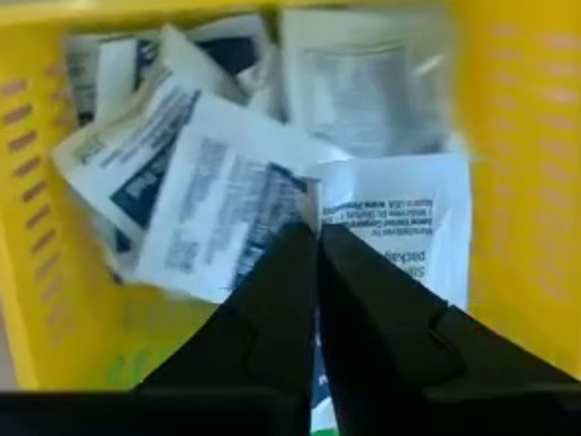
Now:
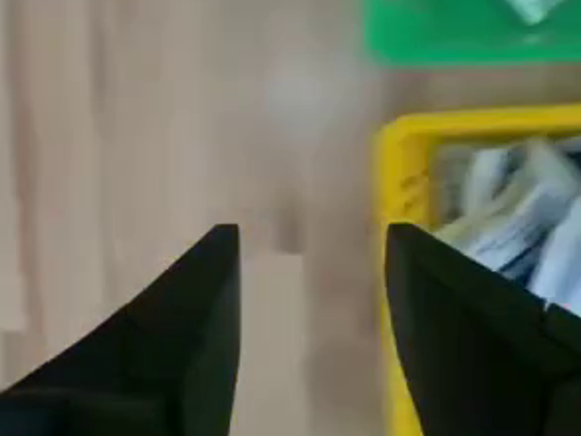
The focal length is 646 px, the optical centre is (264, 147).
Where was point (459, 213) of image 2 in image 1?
[90, 118]
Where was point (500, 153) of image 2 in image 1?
[132, 45]
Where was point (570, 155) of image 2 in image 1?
[201, 44]
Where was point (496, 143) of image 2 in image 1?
[126, 33]
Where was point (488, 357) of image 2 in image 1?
on the gripper
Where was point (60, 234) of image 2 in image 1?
out of view
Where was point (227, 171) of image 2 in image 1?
out of view
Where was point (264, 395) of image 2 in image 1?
out of view
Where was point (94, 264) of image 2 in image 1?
out of view
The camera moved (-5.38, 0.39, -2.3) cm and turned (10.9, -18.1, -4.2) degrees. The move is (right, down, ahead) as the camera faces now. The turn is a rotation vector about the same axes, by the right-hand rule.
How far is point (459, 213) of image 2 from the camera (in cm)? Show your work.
Match in image 1: (90, 118)
Lens distortion: small
With the camera's turn undone = (90, 118) rotated by (-10.9, 18.1, 4.2) degrees = (296, 236)
Parallax in x = 296 - 459 = -163 px
Pixels from centre = 296 - 264 = 32 px
Depth = (focal length * move right - pixels from centre * move ahead) / parallax = (646 * (-5.38) - 32 * (-2.3)) / (-163) = (-3475.48 - (-73.6)) / (-163) = -3401.88 / (-163) = 20.9 cm
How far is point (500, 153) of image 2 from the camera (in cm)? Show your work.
Match in image 1: (132, 45)
Lens distortion: small
With the camera's turn undone = (132, 45) rotated by (-10.9, 18.1, 4.2) degrees = (342, 168)
Parallax in x = 342 - 500 = -158 px
Pixels from centre = 342 - 264 = 78 px
Depth = (focal length * move right - pixels from centre * move ahead) / parallax = (646 * (-5.38) - 78 * (-2.3)) / (-158) = (-3475.48 - (-179.4)) / (-158) = -3296.08 / (-158) = 20.9 cm
